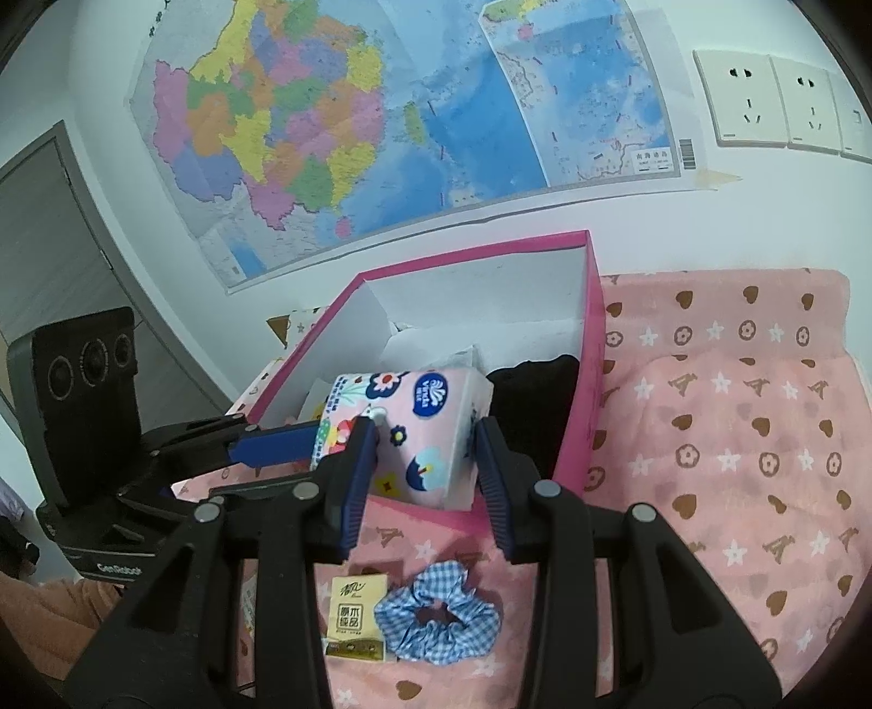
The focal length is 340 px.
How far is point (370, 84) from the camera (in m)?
0.270
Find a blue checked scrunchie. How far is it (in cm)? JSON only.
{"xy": [475, 622], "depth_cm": 15.4}
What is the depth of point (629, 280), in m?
0.282
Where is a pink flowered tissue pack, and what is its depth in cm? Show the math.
Pixel: (413, 415)
Edges: (389, 498), (411, 370)
Apparent size = sqrt((411 - 389)**2 + (498 - 370)**2) = 130 px
Physical size ~ 4.9 cm
Depth = focal length * physical size / apparent size = 340 * 4.9 / 130 = 12.8 cm
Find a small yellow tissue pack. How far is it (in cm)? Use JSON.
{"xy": [353, 610], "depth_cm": 18.3}
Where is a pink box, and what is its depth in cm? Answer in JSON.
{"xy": [475, 251], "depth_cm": 33.1}
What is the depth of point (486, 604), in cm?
16.3
